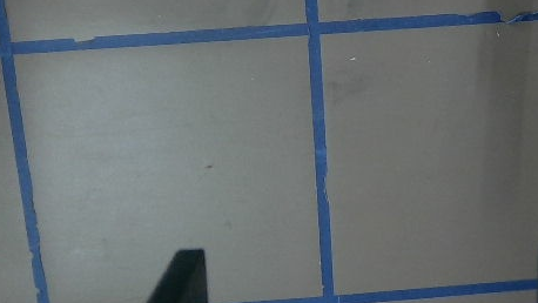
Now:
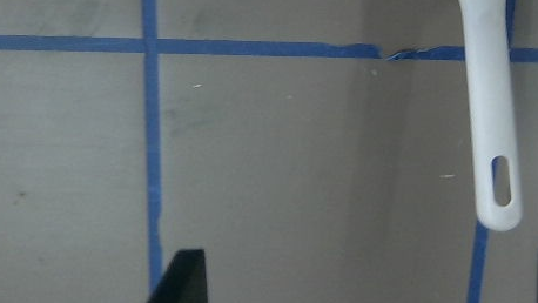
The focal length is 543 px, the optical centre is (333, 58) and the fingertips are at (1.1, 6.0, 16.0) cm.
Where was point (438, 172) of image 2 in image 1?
out of view
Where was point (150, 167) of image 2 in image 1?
[316, 133]
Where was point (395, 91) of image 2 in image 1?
[516, 48]
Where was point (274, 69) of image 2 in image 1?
[415, 40]
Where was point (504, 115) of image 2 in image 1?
out of view
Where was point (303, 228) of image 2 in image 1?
[447, 175]
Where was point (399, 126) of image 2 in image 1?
[522, 78]
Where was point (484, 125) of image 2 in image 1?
out of view
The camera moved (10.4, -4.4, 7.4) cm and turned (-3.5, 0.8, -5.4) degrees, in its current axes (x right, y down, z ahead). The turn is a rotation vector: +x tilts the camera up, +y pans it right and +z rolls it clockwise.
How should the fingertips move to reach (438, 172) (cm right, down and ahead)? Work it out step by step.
In image 1: out of view, so can't triangulate
Depth by eye: about 39.0 cm
Right of the camera = (x - centre x) * depth / focal length = (438 - 333) * 39.0 / 543 = 7.5 cm
Down from the camera = (y - centre y) * depth / focal length = (172 - 58) * 39.0 / 543 = 8.2 cm
From the fingertips = (right, down, depth) - fingertips = (7.5, 8.2, 39.0) - (1.1, 6.0, 16.0) = (6.4, 2.2, 23.0) cm
Would closing now pinch that exact spot? no
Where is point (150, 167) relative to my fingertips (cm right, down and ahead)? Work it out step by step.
In image 1: (316, 133)
Lens distortion: small
With the camera's turn undone = (316, 133) rotated by (3.5, -0.8, 5.4) degrees = (303, 97)
Shift in x = 303 - 150 = 153 px
Pixels from centre = 303 - 333 = -30 px
Depth = (focal length * move right - pixels from centre * move ahead) / shift = (543 * 10.4 - (-30) * 7.4) / 153 = (5647.2 - (-222)) / 153 = 5869.2 / 153 = 38.4 cm
Right of the camera = (x - centre x) * depth / focal length = (150 - 333) * 38.4 / 543 = -12.9 cm
Down from the camera = (y - centre y) * depth / focal length = (167 - 58) * 38.4 / 543 = 7.7 cm
From the fingertips = (right, down, depth) - fingertips = (-12.9, 7.7, 38.4) - (1.1, 6.0, 16.0) = (-14.0, 1.7, 22.4) cm
Would closing now pinch that exact spot? no
